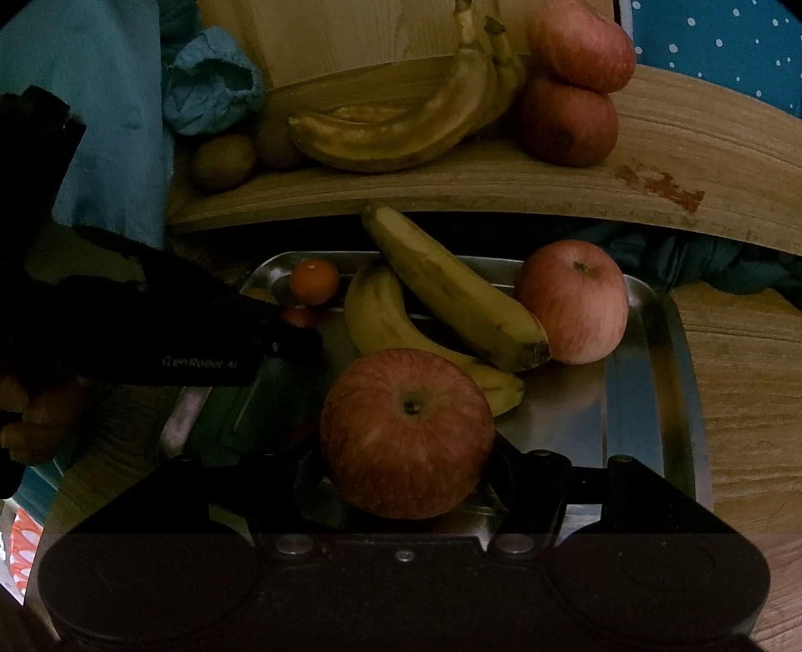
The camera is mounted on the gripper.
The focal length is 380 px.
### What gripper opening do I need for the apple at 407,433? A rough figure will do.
2 inches

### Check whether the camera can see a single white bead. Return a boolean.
false

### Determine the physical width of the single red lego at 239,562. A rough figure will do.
no single red lego in view

